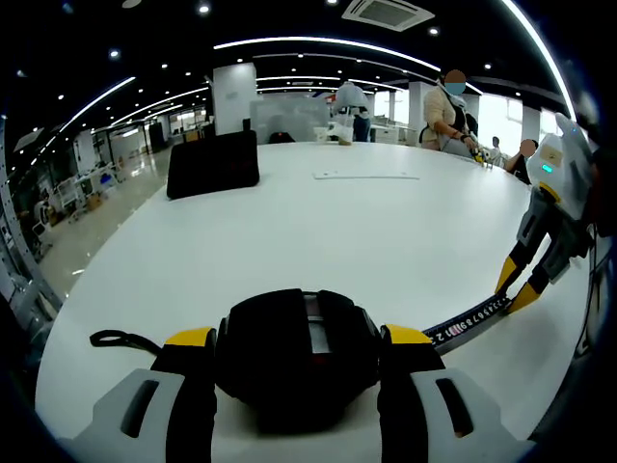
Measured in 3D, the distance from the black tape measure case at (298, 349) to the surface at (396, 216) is 30.6 cm.
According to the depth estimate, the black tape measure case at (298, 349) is 6.3 cm from the camera.
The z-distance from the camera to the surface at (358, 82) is 468.2 cm.
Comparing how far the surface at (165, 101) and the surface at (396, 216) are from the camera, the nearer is the surface at (396, 216).
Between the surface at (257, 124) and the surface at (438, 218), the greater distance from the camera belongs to the surface at (257, 124).
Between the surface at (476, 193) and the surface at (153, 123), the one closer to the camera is the surface at (476, 193).
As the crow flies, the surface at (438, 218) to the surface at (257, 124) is 101.3 cm.
